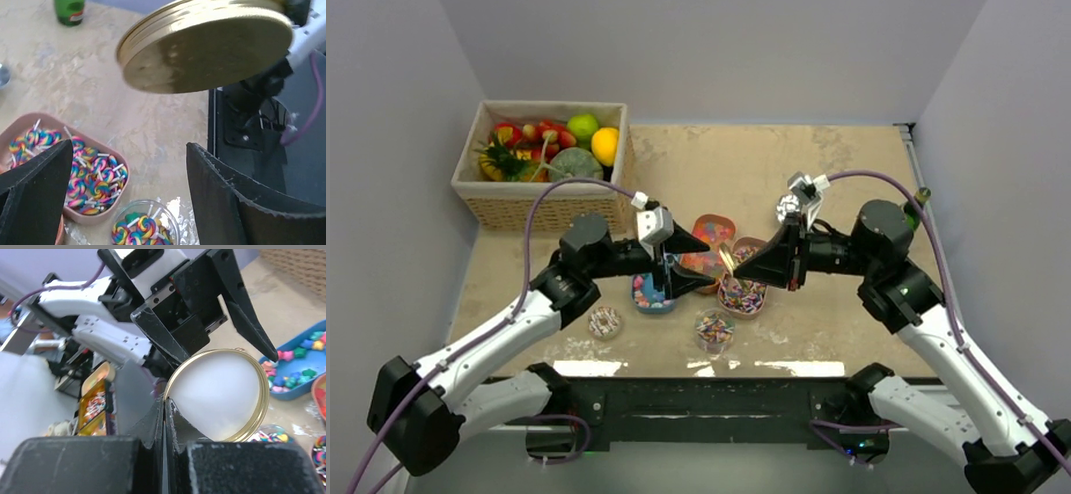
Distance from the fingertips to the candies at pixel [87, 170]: 0.26 m.
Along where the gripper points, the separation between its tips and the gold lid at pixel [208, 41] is 0.01 m.
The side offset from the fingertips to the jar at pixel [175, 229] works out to 0.05 m right.
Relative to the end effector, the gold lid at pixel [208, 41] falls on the right.
